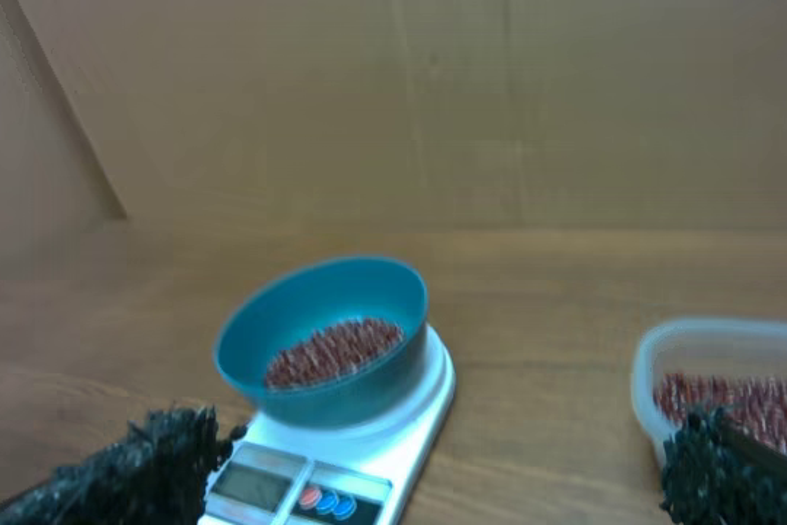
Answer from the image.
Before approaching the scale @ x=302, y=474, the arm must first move 10.9 centimeters left and 21.6 centimeters down.
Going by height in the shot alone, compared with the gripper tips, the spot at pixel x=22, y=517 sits lower.
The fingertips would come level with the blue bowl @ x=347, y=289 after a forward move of 32.5 centimeters.
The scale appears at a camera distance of 34.7 centimeters.
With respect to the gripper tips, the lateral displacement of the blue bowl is 9.8 centimeters left.
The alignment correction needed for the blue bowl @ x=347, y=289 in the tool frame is 9.8 centimeters left and 14.0 centimeters down.
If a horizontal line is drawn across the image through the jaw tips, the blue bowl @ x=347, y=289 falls above it.
